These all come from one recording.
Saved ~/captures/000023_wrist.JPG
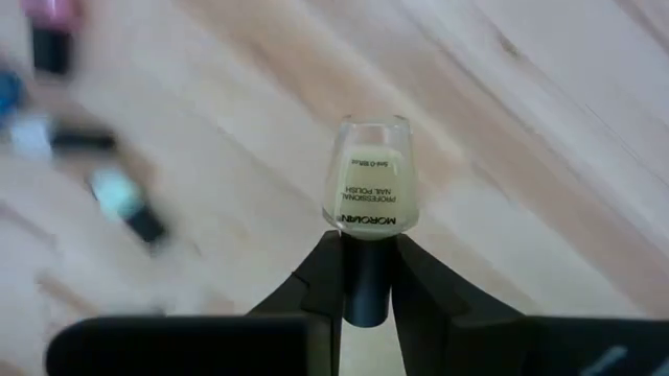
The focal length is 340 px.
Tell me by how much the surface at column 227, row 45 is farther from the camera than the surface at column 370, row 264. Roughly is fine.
0.11 m

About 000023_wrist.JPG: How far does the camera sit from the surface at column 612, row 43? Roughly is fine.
0.19 m

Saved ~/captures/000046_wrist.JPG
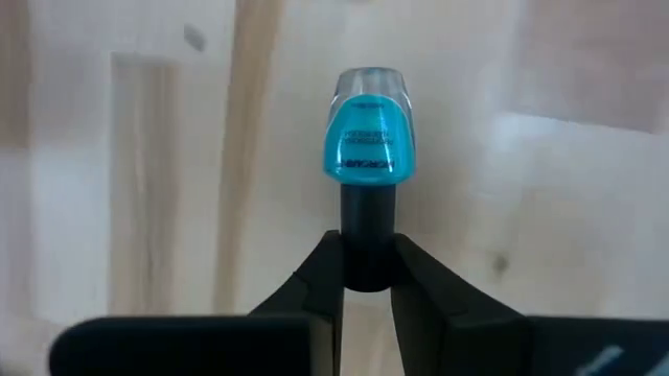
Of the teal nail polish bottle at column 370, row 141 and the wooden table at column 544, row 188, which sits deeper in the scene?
the wooden table

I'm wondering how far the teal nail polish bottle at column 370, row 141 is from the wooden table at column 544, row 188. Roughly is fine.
0.07 m

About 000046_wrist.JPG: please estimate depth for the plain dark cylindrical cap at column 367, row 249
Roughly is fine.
0.09 m

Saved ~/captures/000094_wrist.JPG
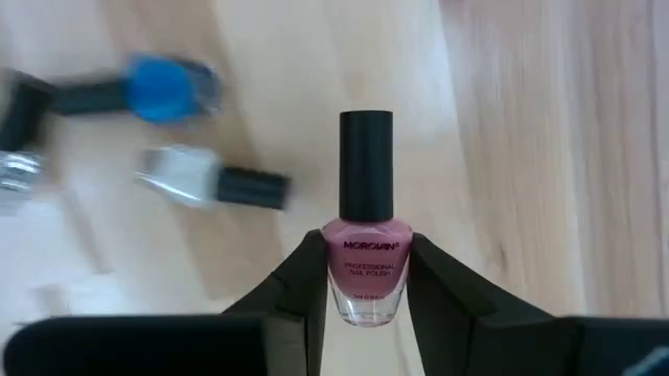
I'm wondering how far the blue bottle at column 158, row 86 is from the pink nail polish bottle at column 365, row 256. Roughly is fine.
0.10 m

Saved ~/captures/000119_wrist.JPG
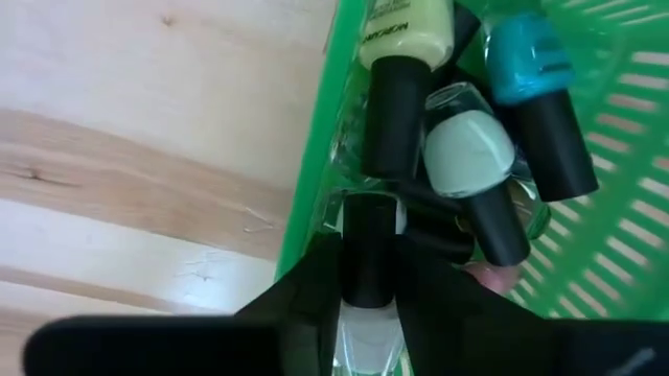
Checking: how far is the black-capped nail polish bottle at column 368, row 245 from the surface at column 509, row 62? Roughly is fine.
0.07 m

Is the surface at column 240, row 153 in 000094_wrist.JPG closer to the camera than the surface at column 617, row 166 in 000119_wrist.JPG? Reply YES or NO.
NO

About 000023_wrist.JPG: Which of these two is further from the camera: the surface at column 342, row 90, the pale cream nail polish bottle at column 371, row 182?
the surface at column 342, row 90

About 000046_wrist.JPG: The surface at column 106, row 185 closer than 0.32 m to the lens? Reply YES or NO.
YES

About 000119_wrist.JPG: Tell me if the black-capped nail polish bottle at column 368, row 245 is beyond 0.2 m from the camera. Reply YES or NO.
NO

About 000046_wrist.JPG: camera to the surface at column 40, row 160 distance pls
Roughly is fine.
0.13 m

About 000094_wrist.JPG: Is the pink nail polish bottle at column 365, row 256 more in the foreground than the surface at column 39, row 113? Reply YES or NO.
YES

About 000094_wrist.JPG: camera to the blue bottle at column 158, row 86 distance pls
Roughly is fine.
0.13 m

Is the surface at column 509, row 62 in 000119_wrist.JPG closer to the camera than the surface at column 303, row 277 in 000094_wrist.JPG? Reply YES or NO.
NO

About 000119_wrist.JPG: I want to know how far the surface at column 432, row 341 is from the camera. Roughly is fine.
0.07 m

